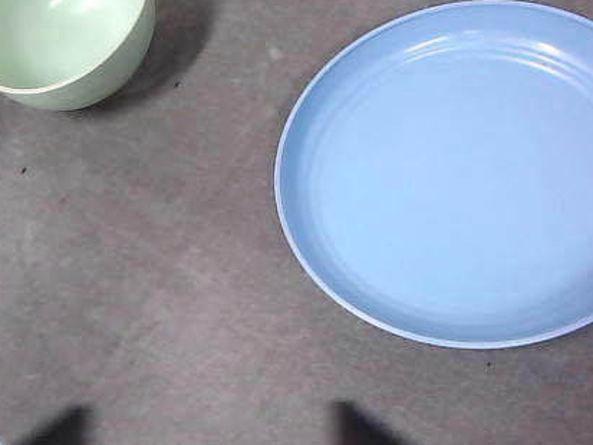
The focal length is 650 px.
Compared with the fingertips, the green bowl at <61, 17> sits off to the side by 11.0 cm to the left.
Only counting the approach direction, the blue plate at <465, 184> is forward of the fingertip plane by 24.3 cm.
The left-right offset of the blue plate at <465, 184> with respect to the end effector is 14.0 cm to the right.
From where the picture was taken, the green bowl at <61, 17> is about 48.5 cm away.
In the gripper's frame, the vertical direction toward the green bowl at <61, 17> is up.
